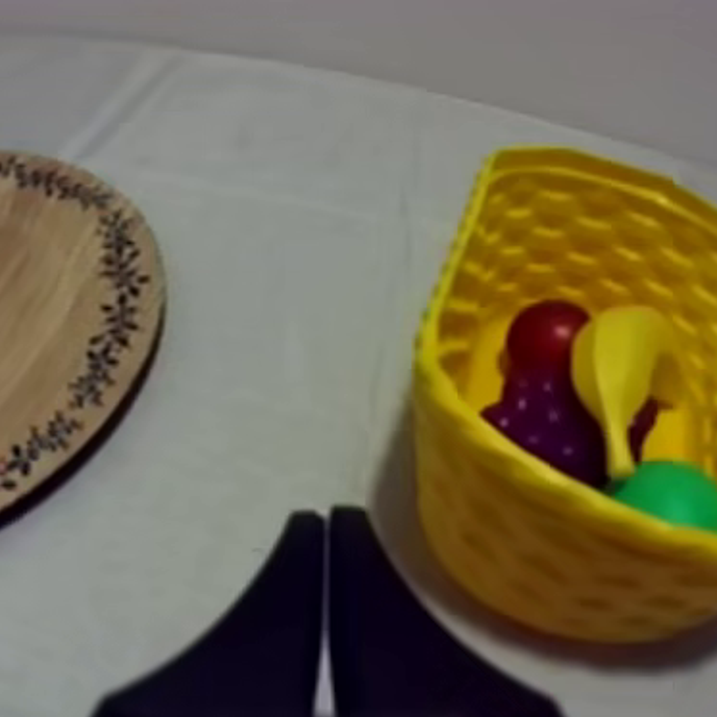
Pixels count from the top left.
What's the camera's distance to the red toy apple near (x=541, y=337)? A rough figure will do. 35 cm
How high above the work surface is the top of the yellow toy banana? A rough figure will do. 8 cm
